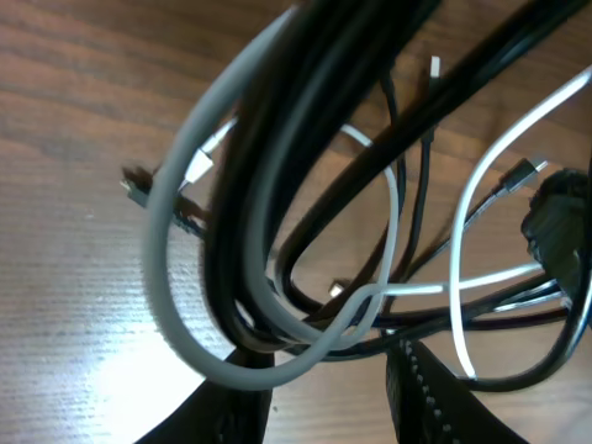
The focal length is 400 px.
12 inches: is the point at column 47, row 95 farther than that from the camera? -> no
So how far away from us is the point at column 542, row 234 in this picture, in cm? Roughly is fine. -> 11 centimeters
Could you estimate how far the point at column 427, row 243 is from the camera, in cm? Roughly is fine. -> 24 centimeters
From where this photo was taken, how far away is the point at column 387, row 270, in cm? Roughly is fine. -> 23 centimeters
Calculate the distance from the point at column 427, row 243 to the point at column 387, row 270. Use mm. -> 32 millimeters
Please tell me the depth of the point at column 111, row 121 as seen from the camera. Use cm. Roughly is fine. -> 18 centimeters
